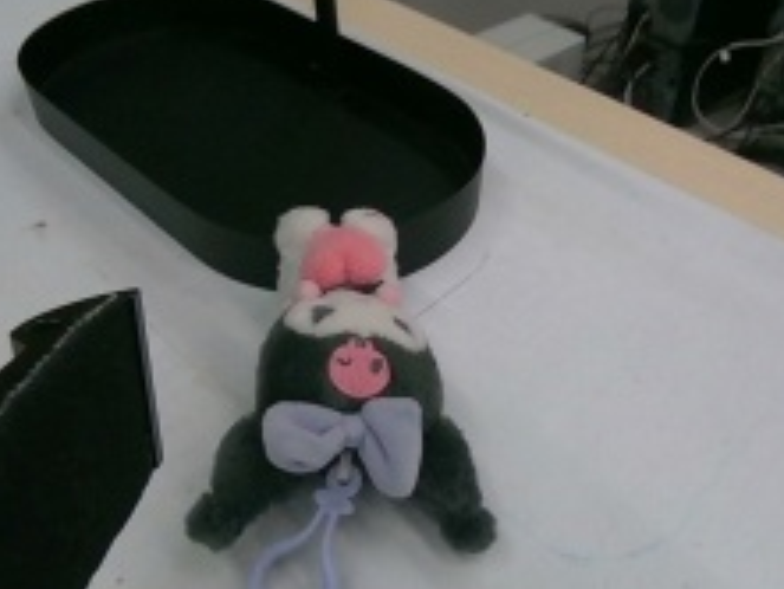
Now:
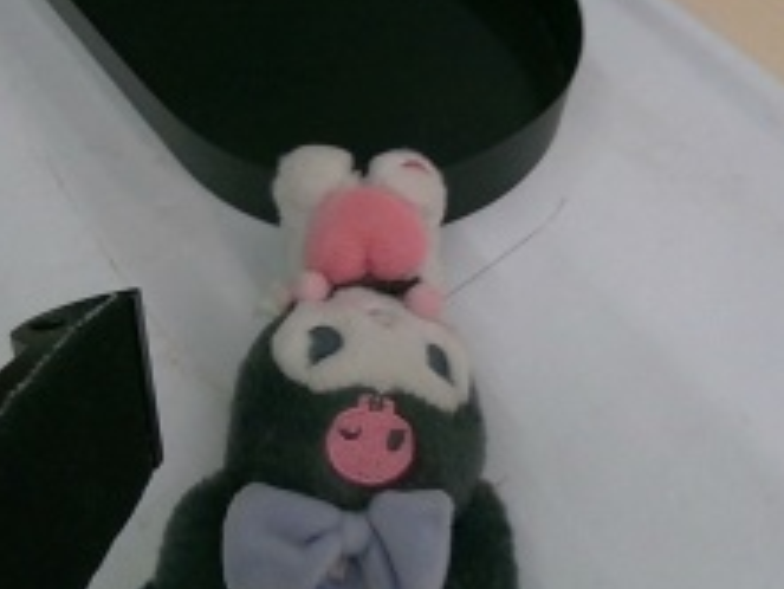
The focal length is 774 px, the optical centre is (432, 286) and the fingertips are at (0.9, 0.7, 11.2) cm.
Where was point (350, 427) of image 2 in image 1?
[344, 357]
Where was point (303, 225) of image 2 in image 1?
[298, 255]
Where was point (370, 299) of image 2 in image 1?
[350, 293]
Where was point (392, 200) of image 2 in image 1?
[359, 233]
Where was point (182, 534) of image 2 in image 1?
[230, 450]
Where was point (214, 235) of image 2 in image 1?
[226, 301]
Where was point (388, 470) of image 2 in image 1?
[373, 386]
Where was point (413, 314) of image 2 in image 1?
[382, 301]
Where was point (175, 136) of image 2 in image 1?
[192, 231]
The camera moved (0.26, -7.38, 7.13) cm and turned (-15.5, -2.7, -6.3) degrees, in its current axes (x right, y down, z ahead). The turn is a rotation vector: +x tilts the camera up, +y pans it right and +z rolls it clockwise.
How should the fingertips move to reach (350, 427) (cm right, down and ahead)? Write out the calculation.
In image 1: (344, 357)
Lens distortion: small
With the camera's turn undone = (344, 357) rotated by (15.5, 2.7, 6.3) degrees = (384, 138)
Shift in y = 138 - 427 = -289 px
Pixels from centre = 138 - 286 = -148 px
Depth = (focal length * move down - pixels from centre * move ahead) / shift = (774 * (-7.38) - (-148) * 7.13) / (-289) = (-5712.12 - (-1055.24)) / (-289) = -4656.88 / (-289) = 16.1 cm
Right of the camera = (x - centre x) * depth / focal length = (350 - 432) * 16.1 / 774 = -1.7 cm
Down from the camera = (y - centre y) * depth / focal length = (427 - 286) * 16.1 / 774 = 2.9 cm
Offset = (right, down, depth) - fingertips = (-1.7, 2.9, 16.1) - (0.9, 0.7, 11.2) = (-2.6, 2.2, 4.9) cm
Is that point where the fingertips would close? no
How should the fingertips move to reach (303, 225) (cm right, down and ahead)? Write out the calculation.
In image 1: (298, 255)
Lens distortion: small
With the camera's turn undone = (298, 255) rotated by (15.5, 2.7, 6.3) degrees = (346, 25)
Shift in y = 25 - 225 = -200 px
Pixels from centre = 25 - 286 = -261 px
Depth = (focal length * move down - pixels from centre * move ahead) / shift = (774 * (-7.38) - (-261) * 7.13) / (-200) = (-5712.12 - (-1860.93)) / (-200) = -3851.19 / (-200) = 19.3 cm
Right of the camera = (x - centre x) * depth / focal length = (303 - 432) * 19.3 / 774 = -3.2 cm
Down from the camera = (y - centre y) * depth / focal length = (225 - 286) * 19.3 / 774 = -1.5 cm
Offset = (right, down, depth) - fingertips = (-3.2, -1.5, 19.3) - (0.9, 0.7, 11.2) = (-4.1, -2.2, 8.1) cm
Is that point where the fingertips would close? no
